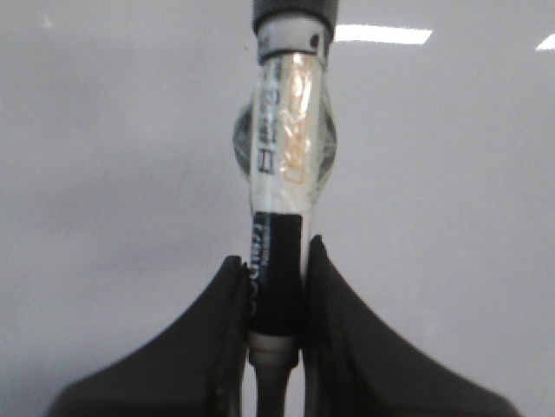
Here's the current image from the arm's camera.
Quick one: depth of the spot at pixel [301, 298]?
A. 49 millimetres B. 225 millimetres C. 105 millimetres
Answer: C.
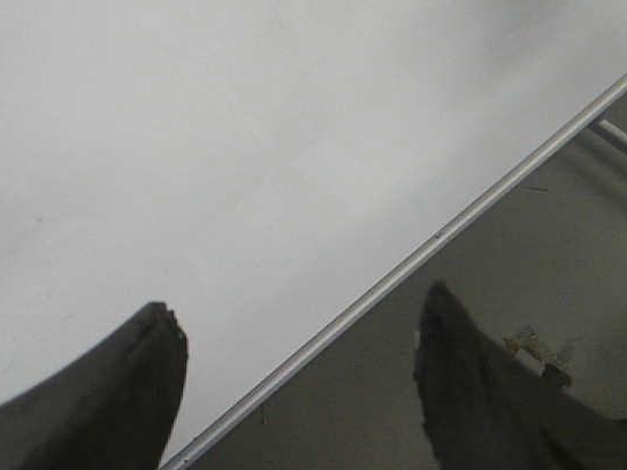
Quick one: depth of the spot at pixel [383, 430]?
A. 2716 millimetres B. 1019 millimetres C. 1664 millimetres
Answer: B.
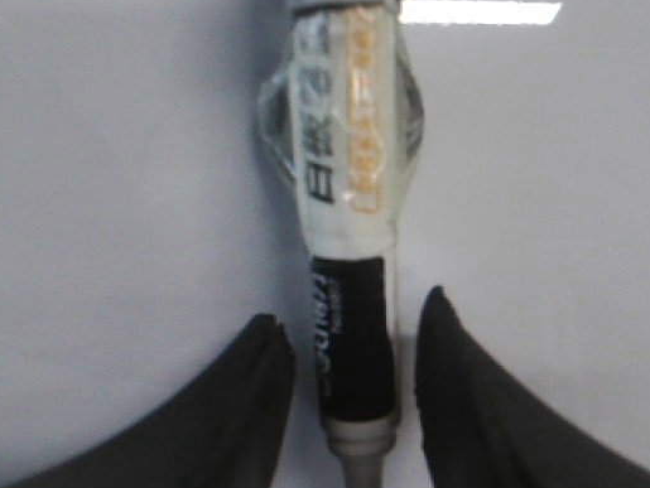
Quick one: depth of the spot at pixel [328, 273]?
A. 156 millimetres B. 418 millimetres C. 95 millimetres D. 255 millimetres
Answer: C.
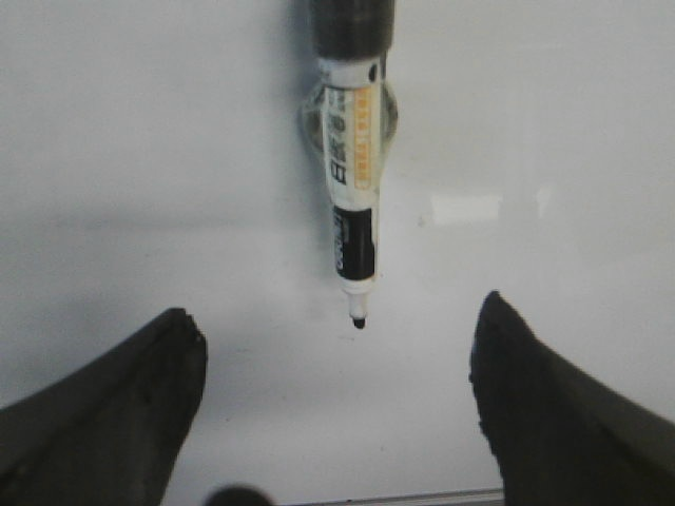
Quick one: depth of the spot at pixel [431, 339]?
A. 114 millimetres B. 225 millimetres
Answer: B.
